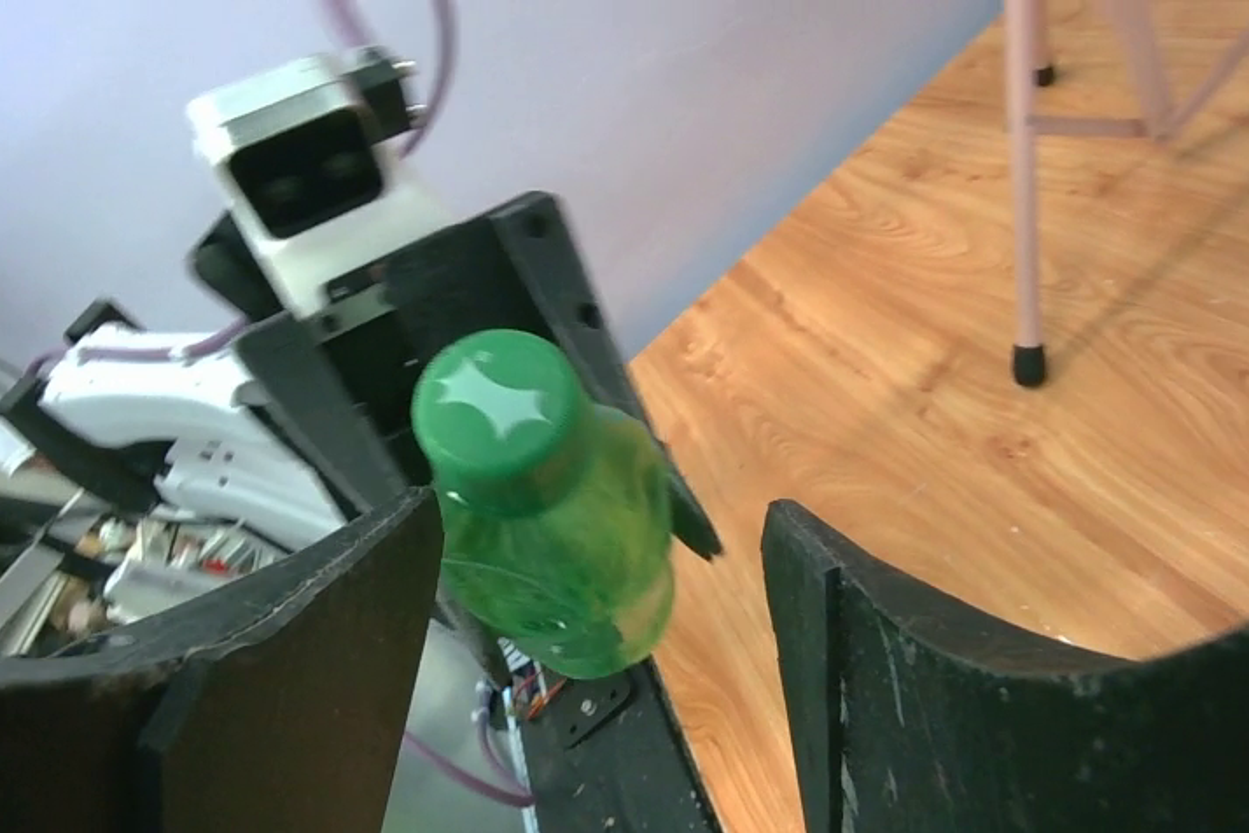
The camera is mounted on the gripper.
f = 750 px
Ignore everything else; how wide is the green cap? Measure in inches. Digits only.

1.2

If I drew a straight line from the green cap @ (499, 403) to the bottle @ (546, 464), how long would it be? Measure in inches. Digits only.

0.5

